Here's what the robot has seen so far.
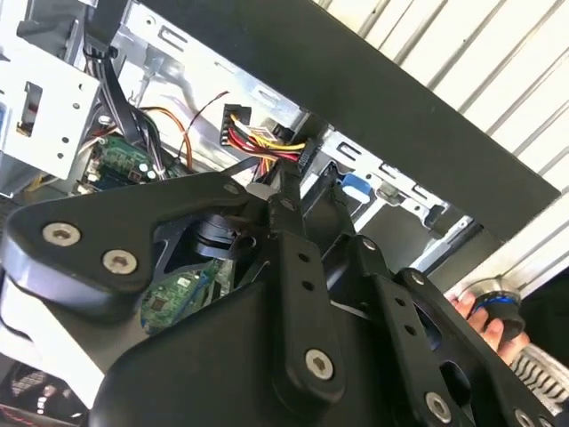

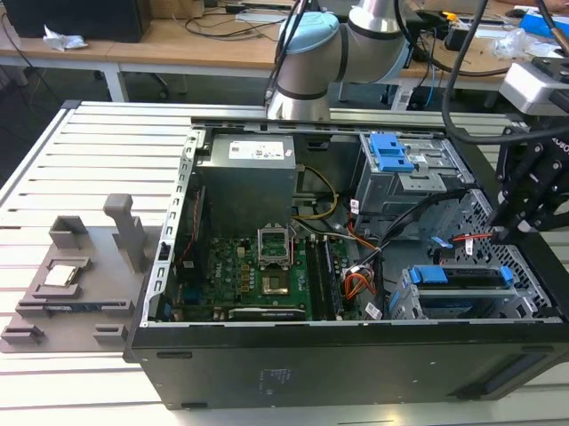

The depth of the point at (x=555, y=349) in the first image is 0.639 m.
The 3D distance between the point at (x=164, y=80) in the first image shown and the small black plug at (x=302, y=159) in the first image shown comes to 0.207 m.
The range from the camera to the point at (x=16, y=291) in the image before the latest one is 0.064 m.
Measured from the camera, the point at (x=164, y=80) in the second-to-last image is 0.314 m away.
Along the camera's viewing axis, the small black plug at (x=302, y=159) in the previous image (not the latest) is 0.169 m out.
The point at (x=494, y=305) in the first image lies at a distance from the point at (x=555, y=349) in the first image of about 0.357 m.
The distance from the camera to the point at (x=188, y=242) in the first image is 0.103 m.
